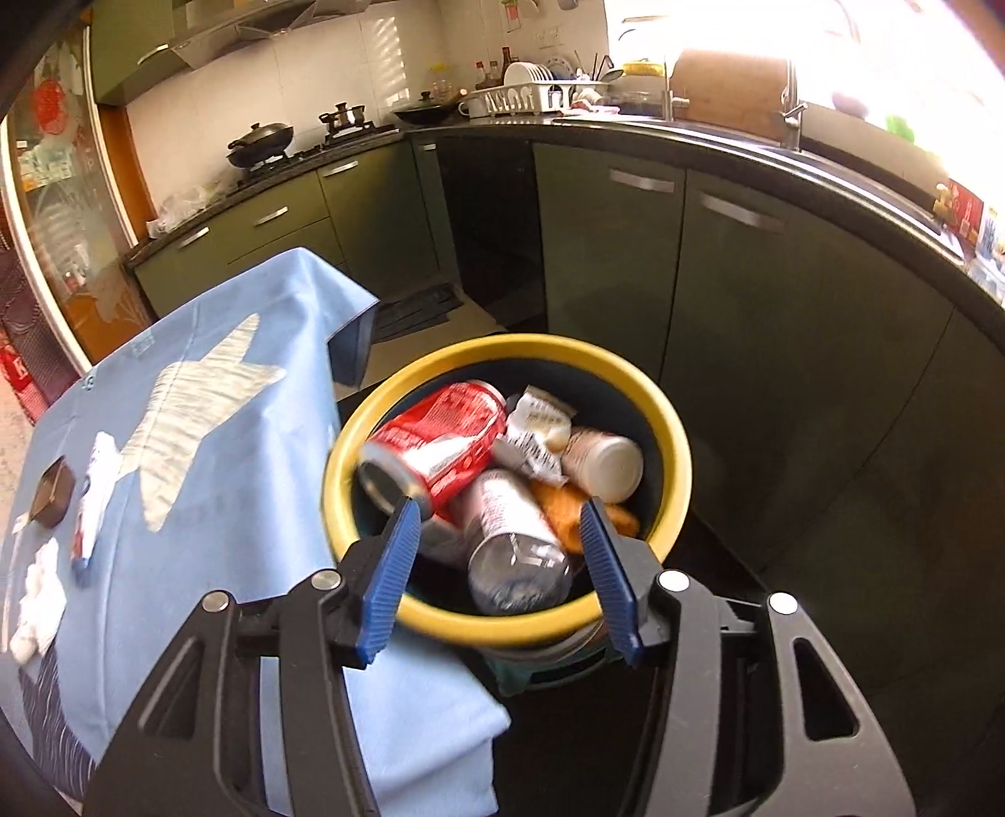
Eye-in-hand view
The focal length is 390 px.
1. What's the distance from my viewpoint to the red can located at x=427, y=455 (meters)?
Somewhere near 0.232 meters.
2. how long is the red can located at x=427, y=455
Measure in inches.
I'd guess 4.8 inches.
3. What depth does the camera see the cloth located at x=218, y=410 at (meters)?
Close to 0.230 meters.
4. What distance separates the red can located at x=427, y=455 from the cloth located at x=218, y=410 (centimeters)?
About 16.6 centimeters apart.
